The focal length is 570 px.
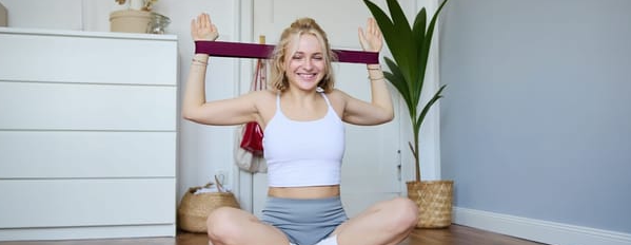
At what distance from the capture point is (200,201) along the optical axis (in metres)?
3.42

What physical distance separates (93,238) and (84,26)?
4.44 feet

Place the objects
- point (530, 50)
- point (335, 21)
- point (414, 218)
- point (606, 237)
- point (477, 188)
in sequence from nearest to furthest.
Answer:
point (414, 218), point (606, 237), point (530, 50), point (477, 188), point (335, 21)

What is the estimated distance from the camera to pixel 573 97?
8.12 ft

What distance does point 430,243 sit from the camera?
2.72 metres

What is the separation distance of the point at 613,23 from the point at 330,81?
1242mm

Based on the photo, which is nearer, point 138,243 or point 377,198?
point 138,243

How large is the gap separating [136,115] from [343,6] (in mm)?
1631

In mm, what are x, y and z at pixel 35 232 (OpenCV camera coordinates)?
(-1465, 580, 3142)

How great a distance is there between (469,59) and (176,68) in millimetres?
1708

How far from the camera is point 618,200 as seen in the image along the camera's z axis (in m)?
2.20

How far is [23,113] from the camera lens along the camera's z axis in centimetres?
314

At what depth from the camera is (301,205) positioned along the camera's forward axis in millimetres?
1743

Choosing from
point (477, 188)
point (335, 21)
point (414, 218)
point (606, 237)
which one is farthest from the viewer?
point (335, 21)

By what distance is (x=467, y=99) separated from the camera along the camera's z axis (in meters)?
3.45

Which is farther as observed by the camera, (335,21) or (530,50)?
(335,21)

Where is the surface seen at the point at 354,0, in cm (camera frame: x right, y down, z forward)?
(28, -86, 409)

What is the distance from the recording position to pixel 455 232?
122 inches

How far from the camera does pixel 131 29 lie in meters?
3.39

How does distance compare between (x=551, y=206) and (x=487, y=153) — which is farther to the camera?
(x=487, y=153)

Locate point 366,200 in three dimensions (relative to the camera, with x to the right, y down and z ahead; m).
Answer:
(0.36, 0.54, 4.02)

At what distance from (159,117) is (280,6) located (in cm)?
121

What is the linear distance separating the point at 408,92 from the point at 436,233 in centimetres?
93
